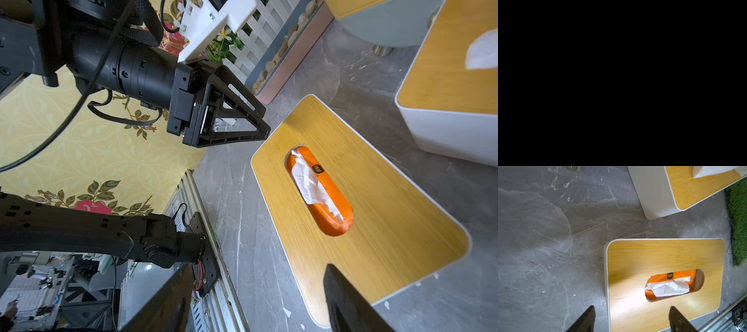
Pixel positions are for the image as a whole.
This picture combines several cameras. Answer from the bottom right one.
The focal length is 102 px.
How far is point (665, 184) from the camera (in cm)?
13.9
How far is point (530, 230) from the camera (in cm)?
16.4
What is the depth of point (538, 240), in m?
0.168
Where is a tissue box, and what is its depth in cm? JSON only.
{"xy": [641, 260], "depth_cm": 12.9}
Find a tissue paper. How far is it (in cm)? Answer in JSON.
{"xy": [668, 288], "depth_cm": 14.8}
